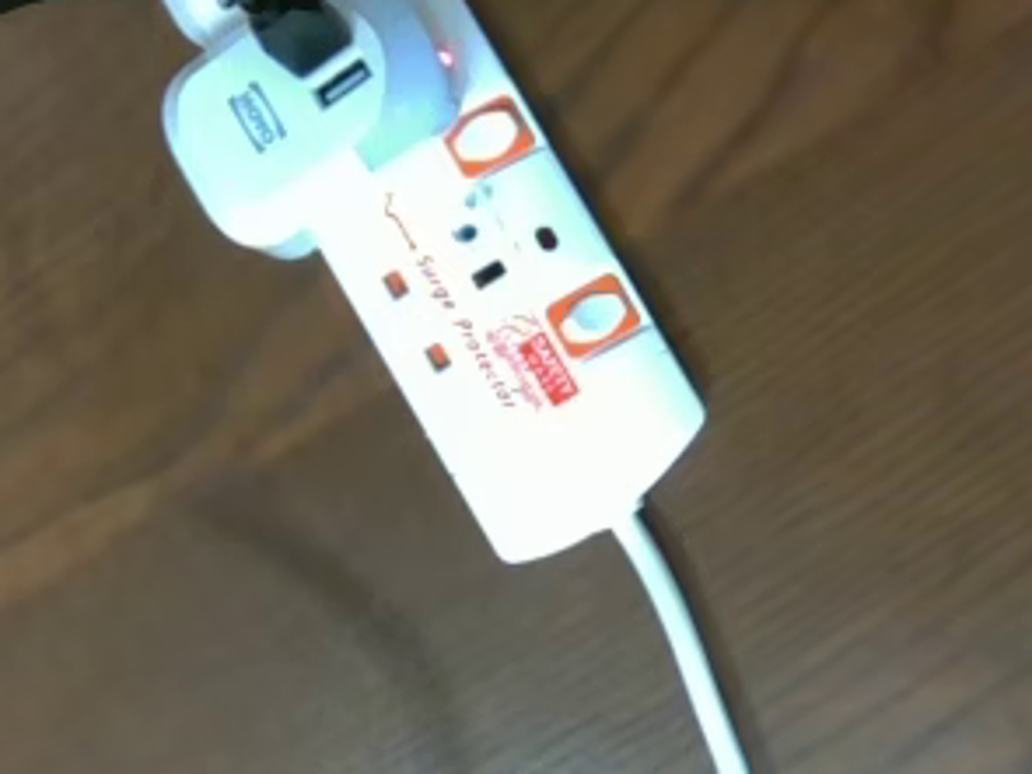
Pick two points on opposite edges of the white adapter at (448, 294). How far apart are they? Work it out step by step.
True size ≈ 13.2 cm
Endpoints: (314, 70), (593, 535)
Size in the image = √((593 - 314)² + (535 - 70)²) = 542 px
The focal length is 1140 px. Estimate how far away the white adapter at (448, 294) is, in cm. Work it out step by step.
Distance from the camera = focal length × true size / size in the image = 1140 × 13.2 / 542 = 27.8 cm
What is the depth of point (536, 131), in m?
0.297
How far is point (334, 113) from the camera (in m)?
0.265
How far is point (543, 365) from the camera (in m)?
0.293
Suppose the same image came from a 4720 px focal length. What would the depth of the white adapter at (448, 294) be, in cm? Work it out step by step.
Distance from the camera = focal length × true size / size in the image = 4720 × 13.2 / 542 = 115.0 cm
